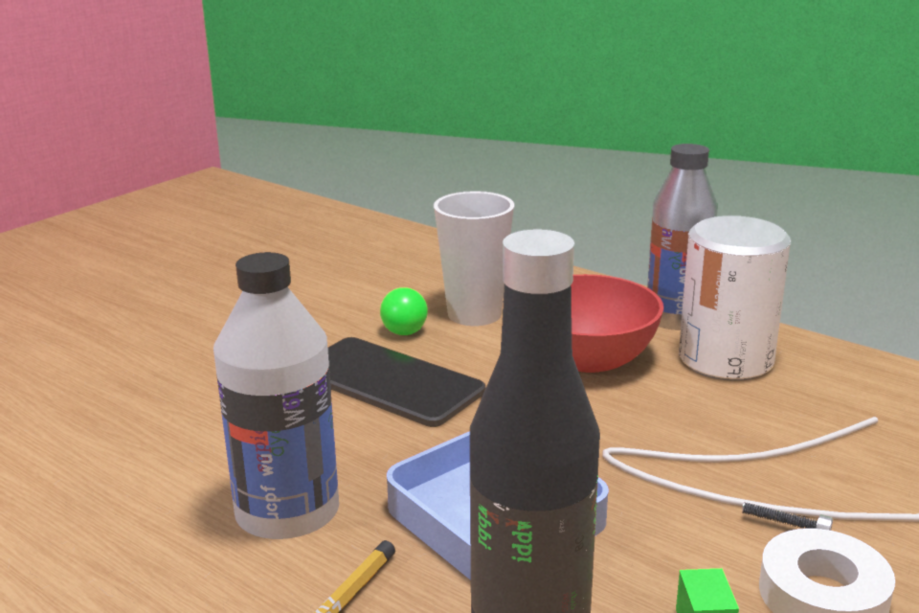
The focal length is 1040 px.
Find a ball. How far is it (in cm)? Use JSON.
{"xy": [403, 311], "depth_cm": 84.9}
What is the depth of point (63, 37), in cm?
110.2
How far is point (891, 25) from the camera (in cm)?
372.9
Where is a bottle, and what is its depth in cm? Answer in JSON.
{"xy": [534, 445], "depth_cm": 45.0}
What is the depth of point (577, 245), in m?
3.32
